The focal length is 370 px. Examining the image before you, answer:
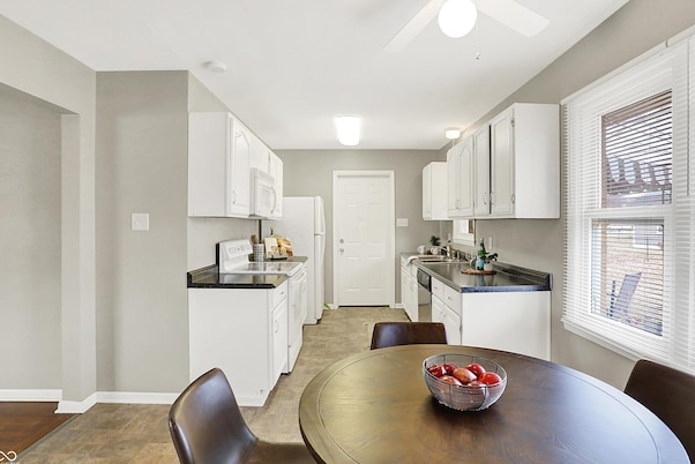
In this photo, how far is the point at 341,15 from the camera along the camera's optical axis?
6.55 feet

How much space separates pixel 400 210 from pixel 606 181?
3.57m

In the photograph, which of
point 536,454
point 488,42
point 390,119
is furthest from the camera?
point 390,119

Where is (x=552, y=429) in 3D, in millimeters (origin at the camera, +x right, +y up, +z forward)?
(537, -518, 968)

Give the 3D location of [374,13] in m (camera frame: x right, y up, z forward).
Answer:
(0.15, 1.18, 1.97)

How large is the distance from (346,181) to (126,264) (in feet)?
11.6

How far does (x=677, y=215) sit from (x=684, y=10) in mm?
878

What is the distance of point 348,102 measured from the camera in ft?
11.2

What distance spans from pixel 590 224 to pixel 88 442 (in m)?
3.29

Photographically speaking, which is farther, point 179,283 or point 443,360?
point 179,283

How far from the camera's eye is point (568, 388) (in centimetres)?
122

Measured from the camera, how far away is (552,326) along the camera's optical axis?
2.58m

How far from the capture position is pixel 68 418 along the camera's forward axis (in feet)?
8.26

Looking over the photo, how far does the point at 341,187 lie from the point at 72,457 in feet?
14.3

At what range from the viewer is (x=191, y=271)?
277 cm

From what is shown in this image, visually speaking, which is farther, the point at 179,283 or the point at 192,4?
the point at 179,283

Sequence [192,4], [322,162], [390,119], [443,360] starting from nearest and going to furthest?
[443,360], [192,4], [390,119], [322,162]

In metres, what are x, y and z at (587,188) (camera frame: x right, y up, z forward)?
(1.47, 0.27, 2.25)

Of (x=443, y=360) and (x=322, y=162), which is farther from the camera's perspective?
(x=322, y=162)

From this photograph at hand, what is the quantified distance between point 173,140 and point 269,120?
1483 mm

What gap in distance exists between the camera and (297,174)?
5.61m

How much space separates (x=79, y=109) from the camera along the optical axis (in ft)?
8.40

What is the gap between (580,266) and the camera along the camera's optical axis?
90.3 inches
